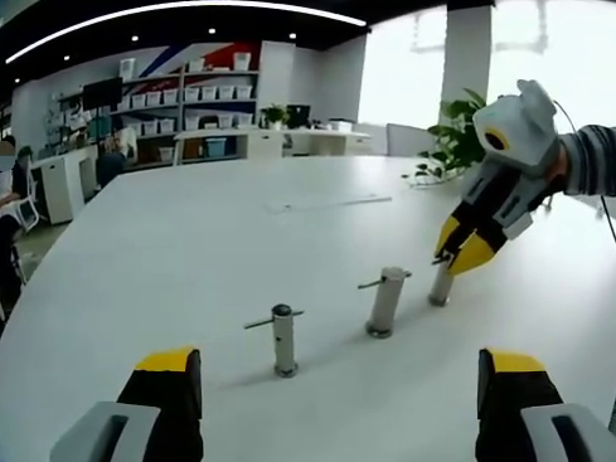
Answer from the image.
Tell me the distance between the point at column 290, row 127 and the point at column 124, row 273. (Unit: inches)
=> Taking depth into account, the point at column 290, row 127 and the point at column 124, row 273 are 142.8 inches apart.
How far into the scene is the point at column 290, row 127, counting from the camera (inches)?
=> Relative to the camera, the point at column 290, row 127 sits at a depth of 140.8 inches.
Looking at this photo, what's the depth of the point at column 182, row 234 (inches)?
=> The point at column 182, row 234 is at a depth of 15.2 inches.
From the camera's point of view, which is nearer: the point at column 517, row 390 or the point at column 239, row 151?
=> Of the point at column 517, row 390 and the point at column 239, row 151, nearest the camera position is the point at column 517, row 390.
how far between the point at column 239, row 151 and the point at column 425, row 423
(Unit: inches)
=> distance from the point at column 239, row 151 to the point at column 425, row 423 is roughly 140.4 inches
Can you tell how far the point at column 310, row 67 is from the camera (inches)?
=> The camera sees the point at column 310, row 67 at a depth of 199.7 inches.
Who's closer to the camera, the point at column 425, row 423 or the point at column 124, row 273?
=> Of the point at column 124, row 273 and the point at column 425, row 423, the one nearer the lens is the point at column 425, row 423.
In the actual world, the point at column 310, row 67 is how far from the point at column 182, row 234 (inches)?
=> The direct distance between the point at column 310, row 67 and the point at column 182, row 234 works out to 232.6 inches.
